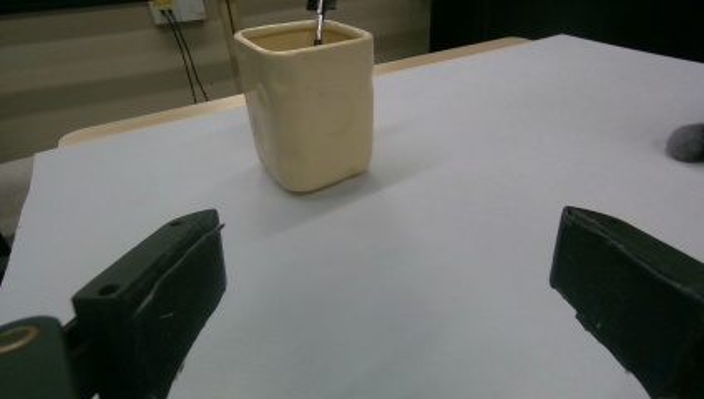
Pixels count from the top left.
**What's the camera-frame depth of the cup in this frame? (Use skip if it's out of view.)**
It's 23.9 cm away.

